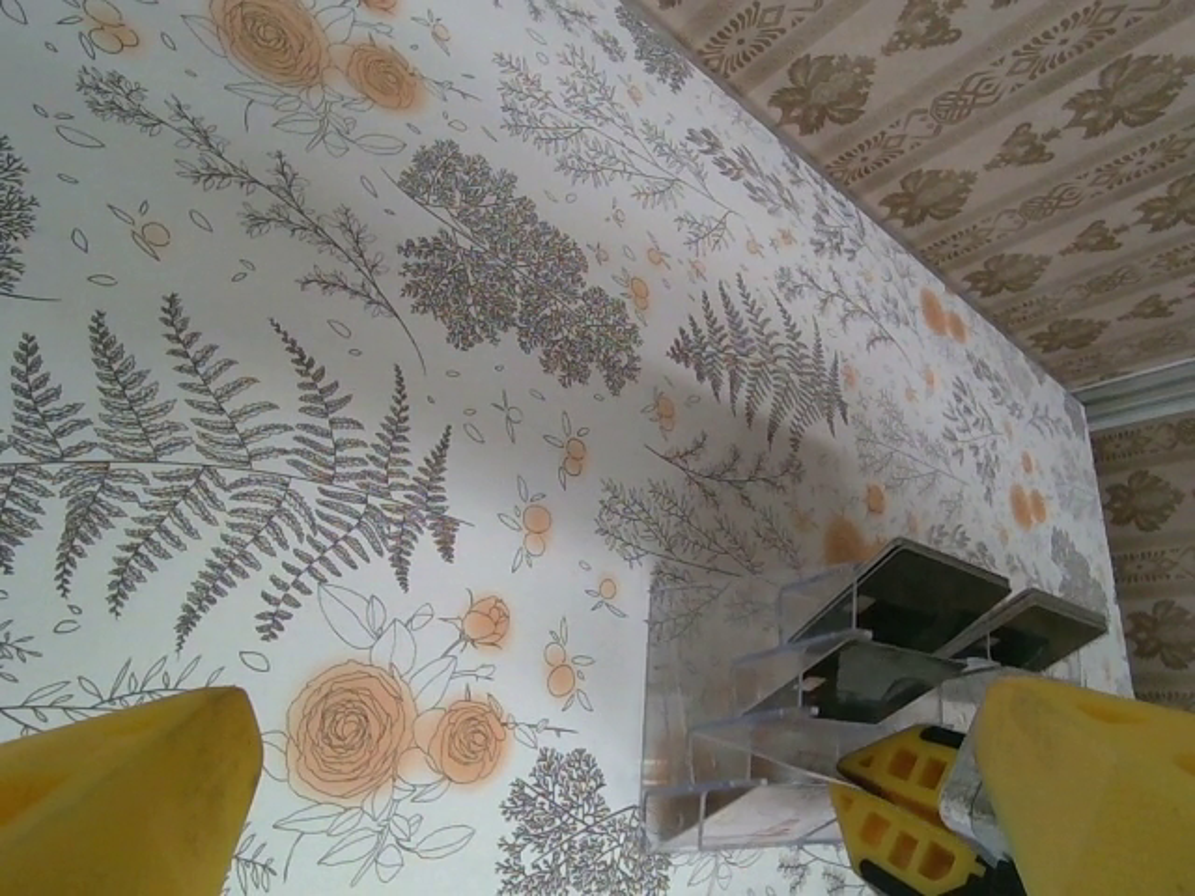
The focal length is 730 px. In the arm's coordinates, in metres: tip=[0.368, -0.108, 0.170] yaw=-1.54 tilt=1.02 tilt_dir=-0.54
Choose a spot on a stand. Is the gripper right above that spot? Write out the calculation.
Stand: pixel (841, 682)
Where the gripper would land: (255, 715)
Error right in the picture ≈ 0.172 m
Error up in the picture ≈ 0.010 m
Picture right, in the arm's axes = (cos(yaw), sin(yaw)) = (cos(-1.54), sin(-1.54)) = (0.031, -1.000)
Picture up, in the arm's axes = (-sin(yaw), cos(yaw)) = (1.000, 0.031)
Move = error right · picture right + error up · picture up = 0.172 · (0.031, -1.000) + 0.010 · (1.000, 0.031) = (0.015, -0.172) m
New position = tip + move = (0.368, -0.108) + (0.015, -0.172) = (0.383, -0.280) m
Length of the move = √(0.015² + (-0.172)²) = 0.173 m
Lined up (within 0.02 m)? 0.173 ≥ 0.02, so no
